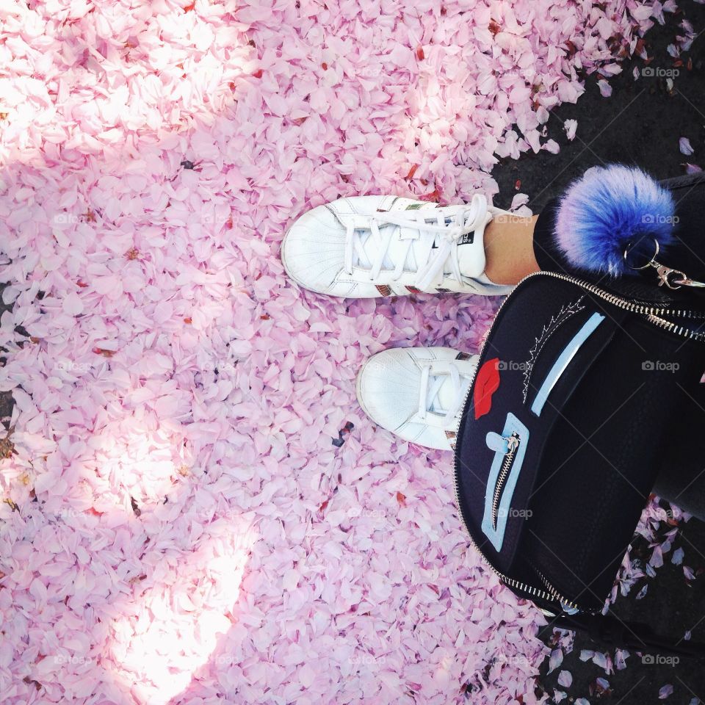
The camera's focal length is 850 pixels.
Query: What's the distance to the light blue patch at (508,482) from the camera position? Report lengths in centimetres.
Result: Close to 66.1 centimetres.
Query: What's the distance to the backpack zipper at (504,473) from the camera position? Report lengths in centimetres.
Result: Close to 66.6 centimetres.
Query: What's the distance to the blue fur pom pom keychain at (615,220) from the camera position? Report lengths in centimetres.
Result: Close to 60.5 centimetres.
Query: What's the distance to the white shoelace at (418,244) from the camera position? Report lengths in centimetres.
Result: Close to 83.3 centimetres.
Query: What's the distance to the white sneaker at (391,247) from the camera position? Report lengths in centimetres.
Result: Close to 84.6 centimetres.
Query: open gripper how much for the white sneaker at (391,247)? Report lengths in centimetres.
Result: Best guess: 9.9 centimetres.
